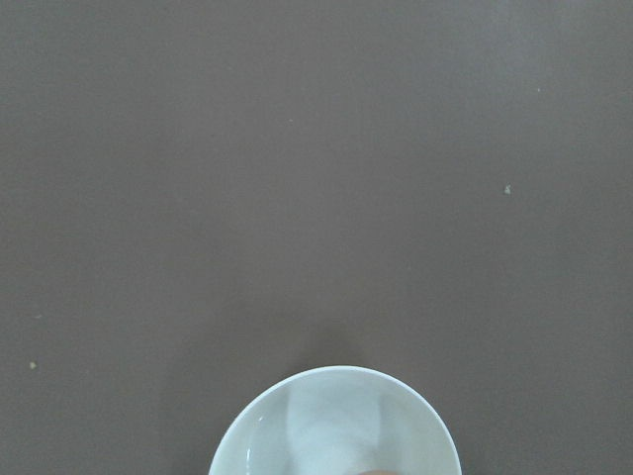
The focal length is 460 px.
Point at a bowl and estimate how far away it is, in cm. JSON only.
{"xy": [332, 420], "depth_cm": 24.2}
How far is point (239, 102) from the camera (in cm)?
26.6
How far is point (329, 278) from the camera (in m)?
0.264
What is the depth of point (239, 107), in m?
0.266
